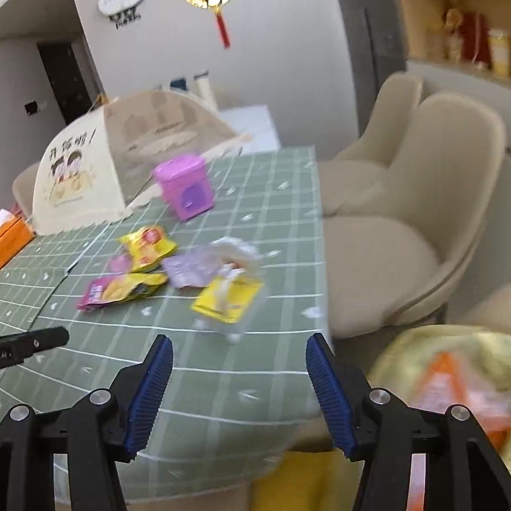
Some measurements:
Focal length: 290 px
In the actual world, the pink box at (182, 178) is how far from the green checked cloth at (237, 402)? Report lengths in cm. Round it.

~34 centimetres

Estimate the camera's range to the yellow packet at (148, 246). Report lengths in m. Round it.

It's roughly 0.42 metres from the lens.

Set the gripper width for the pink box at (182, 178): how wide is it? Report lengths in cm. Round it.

Probably around 8 centimetres.

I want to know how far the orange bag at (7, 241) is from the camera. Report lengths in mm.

Its depth is about 582 millimetres.

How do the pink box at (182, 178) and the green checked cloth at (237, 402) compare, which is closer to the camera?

The green checked cloth.

